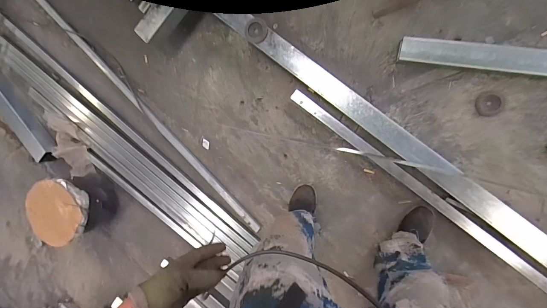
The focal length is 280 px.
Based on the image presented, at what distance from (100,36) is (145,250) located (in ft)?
3.16

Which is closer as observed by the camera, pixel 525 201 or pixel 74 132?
pixel 525 201

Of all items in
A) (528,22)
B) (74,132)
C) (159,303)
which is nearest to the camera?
(159,303)

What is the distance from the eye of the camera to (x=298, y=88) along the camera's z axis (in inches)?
41.87

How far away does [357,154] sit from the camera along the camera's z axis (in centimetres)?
104.2

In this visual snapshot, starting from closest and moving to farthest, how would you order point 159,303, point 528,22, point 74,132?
point 159,303, point 528,22, point 74,132

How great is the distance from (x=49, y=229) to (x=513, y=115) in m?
1.75

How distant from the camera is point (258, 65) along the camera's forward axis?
1.10 metres

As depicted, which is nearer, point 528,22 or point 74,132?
point 528,22

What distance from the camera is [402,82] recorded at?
3.245 feet

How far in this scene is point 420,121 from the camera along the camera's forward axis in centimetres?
99.7

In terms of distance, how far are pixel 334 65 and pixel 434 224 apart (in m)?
0.67

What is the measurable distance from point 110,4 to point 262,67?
2.309 feet

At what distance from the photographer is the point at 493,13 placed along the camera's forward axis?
90.9 cm

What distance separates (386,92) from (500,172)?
1.506ft

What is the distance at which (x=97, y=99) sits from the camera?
4.084 feet

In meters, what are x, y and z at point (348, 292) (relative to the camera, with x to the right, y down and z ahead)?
(0.289, 0.529, 1.080)

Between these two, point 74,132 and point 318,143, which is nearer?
point 318,143

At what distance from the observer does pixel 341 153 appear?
1.06m

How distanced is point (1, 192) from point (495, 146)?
215.5 centimetres

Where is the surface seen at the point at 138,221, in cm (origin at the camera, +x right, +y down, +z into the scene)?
(-61.4, 30.6, 128.5)

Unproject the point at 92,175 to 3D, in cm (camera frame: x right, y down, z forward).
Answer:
(-82.9, 9.9, 129.0)

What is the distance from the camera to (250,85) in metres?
1.12
